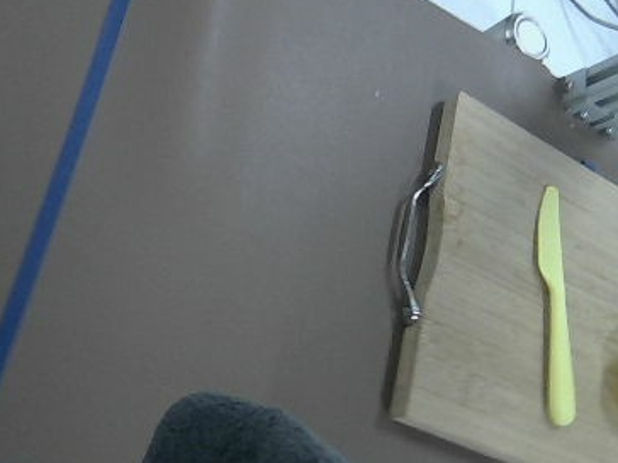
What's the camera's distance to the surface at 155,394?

Approximately 41.7cm

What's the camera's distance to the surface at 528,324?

Approximately 56.2cm

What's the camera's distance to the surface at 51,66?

Approximately 42.3cm

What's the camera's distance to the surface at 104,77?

Approximately 43.9cm

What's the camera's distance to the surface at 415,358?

Approximately 50.0cm

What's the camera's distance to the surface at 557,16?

Approximately 86.9cm

